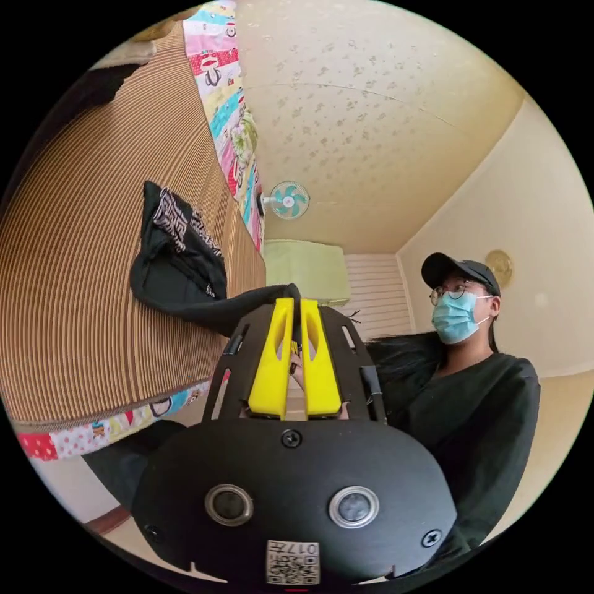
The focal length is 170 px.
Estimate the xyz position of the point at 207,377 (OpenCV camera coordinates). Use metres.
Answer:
(-0.288, 0.234, 0.460)

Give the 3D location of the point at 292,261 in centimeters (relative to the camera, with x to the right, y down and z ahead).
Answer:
(-11.9, -59.5, 252.9)

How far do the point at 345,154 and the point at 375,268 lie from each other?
2.288 m

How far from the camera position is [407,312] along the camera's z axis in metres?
2.942

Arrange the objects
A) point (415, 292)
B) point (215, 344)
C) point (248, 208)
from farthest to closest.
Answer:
point (415, 292)
point (248, 208)
point (215, 344)

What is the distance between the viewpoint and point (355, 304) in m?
2.884

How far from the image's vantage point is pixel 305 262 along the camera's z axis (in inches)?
101.60

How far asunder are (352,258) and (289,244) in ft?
4.225

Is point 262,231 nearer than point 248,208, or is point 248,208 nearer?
point 248,208

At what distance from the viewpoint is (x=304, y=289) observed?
2.462 meters

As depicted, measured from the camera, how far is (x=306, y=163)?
1.324 metres

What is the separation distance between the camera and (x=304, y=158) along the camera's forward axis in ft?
4.176

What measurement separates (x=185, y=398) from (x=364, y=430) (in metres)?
0.517

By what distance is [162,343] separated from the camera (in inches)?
11.83

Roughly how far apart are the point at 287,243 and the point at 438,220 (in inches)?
97.34

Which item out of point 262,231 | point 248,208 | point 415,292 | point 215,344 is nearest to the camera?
point 215,344

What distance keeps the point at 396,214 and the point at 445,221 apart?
0.824 metres

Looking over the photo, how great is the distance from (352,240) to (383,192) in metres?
1.068

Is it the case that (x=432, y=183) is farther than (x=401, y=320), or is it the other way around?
(x=401, y=320)

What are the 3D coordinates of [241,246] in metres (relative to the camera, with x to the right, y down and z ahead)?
(-0.344, -0.319, 0.943)

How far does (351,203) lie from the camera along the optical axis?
6.272 ft

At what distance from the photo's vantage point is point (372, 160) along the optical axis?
50.90 inches

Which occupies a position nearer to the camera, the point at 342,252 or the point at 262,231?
the point at 262,231
